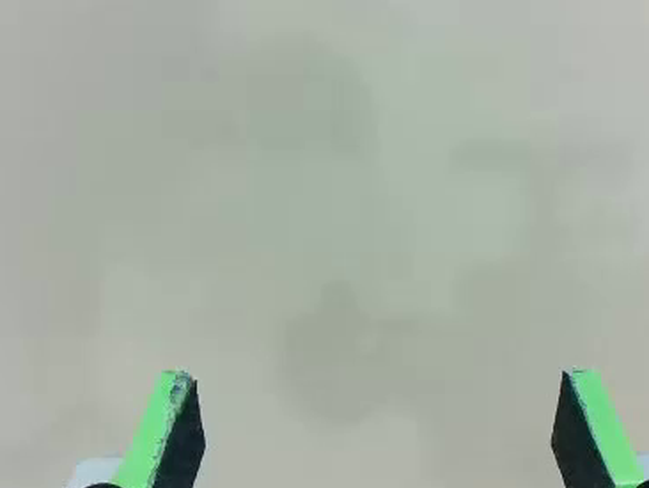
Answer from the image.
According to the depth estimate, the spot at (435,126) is 0.265 m from the camera.
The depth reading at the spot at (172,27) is 0.256 m.
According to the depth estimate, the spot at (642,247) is 0.272 m from the camera.
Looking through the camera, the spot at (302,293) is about 0.254 m away.
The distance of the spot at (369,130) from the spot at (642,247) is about 0.138 m.
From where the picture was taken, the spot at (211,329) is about 0.249 m away.
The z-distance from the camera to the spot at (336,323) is 0.255 m.
